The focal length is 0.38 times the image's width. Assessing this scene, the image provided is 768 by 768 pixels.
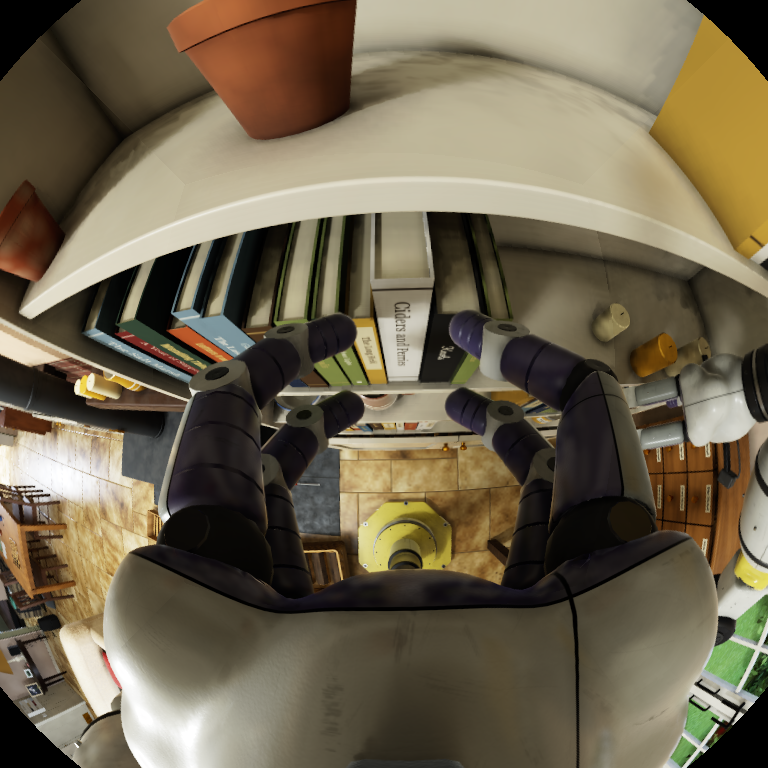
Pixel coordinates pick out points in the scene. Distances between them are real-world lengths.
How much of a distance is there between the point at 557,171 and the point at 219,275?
0.794 ft

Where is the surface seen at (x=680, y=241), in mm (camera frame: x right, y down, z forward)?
(153, -74, 83)

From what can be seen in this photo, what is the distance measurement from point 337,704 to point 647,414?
149.3 cm

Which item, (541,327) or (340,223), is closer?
(340,223)

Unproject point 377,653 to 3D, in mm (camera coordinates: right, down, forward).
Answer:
(-1, 32, 24)

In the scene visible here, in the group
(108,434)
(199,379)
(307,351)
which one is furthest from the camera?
(108,434)

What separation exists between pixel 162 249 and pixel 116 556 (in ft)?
10.998

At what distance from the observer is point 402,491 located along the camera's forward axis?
5.611 feet

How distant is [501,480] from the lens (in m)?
1.682

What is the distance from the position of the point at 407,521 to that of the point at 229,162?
171.6 centimetres

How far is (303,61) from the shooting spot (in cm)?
6.2

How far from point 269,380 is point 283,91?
13.3cm

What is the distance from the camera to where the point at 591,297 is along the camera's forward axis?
1.360 ft

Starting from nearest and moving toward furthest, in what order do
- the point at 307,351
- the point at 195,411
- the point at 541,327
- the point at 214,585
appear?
the point at 214,585 < the point at 195,411 < the point at 307,351 < the point at 541,327

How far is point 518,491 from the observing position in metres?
1.654

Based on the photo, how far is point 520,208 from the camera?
3.70 inches

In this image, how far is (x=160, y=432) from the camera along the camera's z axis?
1.107 metres

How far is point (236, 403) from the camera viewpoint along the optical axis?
97 mm

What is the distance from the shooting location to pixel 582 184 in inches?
3.29

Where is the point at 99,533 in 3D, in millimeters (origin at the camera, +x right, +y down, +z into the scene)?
(-2860, 1503, 1683)

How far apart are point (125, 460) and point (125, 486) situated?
128.5 cm

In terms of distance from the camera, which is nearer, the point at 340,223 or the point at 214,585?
the point at 214,585

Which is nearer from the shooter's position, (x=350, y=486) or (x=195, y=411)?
(x=195, y=411)
